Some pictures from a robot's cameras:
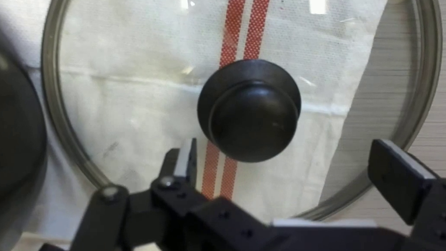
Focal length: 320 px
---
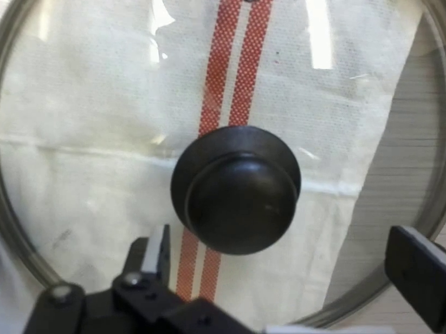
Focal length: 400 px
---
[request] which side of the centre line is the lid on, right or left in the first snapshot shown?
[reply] left
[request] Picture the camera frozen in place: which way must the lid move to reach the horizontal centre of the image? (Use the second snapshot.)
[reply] right
